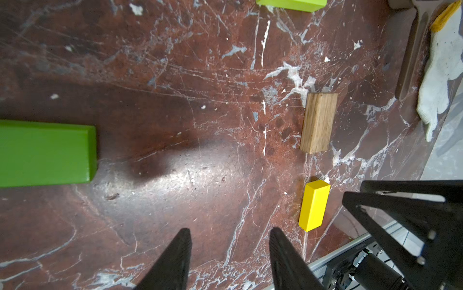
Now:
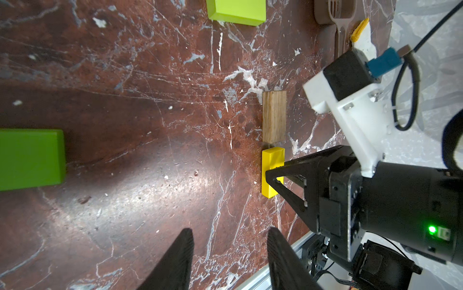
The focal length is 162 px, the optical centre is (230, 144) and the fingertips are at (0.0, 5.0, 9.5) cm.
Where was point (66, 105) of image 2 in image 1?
[99, 100]
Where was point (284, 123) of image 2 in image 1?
[329, 131]
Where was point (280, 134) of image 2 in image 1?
[323, 144]
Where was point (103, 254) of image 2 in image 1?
[128, 248]
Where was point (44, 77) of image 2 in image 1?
[79, 70]
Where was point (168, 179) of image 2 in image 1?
[194, 183]
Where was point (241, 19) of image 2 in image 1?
[294, 3]
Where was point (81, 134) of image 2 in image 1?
[112, 131]
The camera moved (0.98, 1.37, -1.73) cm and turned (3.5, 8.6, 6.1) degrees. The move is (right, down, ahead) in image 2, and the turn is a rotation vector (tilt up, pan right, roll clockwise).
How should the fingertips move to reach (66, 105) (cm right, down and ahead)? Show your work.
In image 1: (99, 100)
Lens distortion: small
Corrected for the turn = (99, 100) rotated by (-3.5, -8.6, -6.1) degrees = (51, 122)
Parallax in y = 122 - 105 = 17 px
Pixels from centre = 122 - 144 = -22 px
Depth = (focal length · move down - pixels from centre · move ahead) / parallax = (162 · 1.37 - (-22) · (-1.73)) / 17 = (221.94 - 38.06) / 17 = 183.88 / 17 = 10.8 cm
Right of the camera = (x - centre x) · depth / focal length = (66 - 230) · 10.8 / 162 = -10.9 cm
Down from the camera = (y - centre y) · depth / focal length = (105 - 144) · 10.8 / 162 = -2.6 cm
From the fingertips = (right, down, depth) - fingertips = (-10.9, -2.6, 10.8) - (0.0, 5.0, 9.5) = (-10.9, -7.6, 1.3) cm
Between the fingers? no
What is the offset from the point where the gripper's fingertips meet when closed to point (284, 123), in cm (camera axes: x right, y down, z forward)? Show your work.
In image 1: (329, 131)
Lens distortion: small
Corrected for the turn = (329, 131) rotated by (-3.5, -8.6, -6.1) degrees = (297, 133)
Parallax in x = 297 - 284 = 13 px
Pixels from centre = 297 - 230 = 67 px
Depth = (focal length · move right - pixels from centre · move ahead) / parallax = (162 · 0.98 - 67 · (-1.73)) / 13 = (158.76 - (-115.91)) / 13 = 274.67 / 13 = 21.1 cm
Right of the camera ≈ 7.1 cm
Down from the camera ≈ -2.6 cm
From the fingertips = (right, down, depth) - fingertips = (7.1, -2.6, 21.1) - (0.0, 5.0, 9.5) = (7.1, -7.6, 11.6) cm
Between the fingers? no
